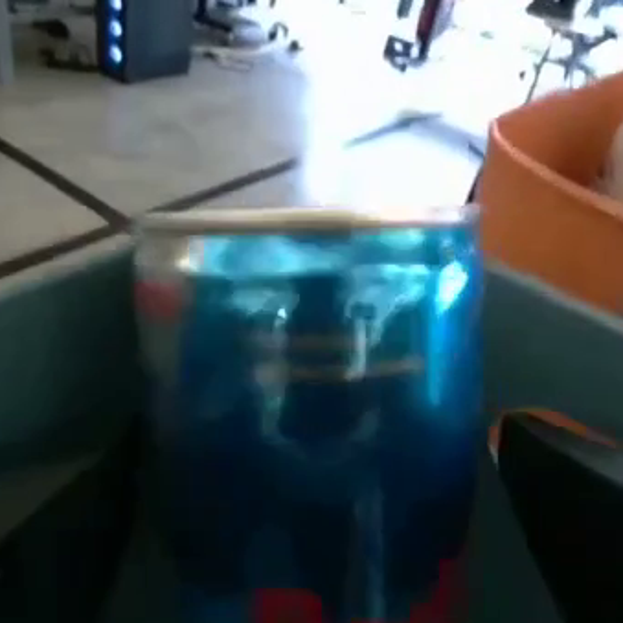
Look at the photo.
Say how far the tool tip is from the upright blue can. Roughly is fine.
1in
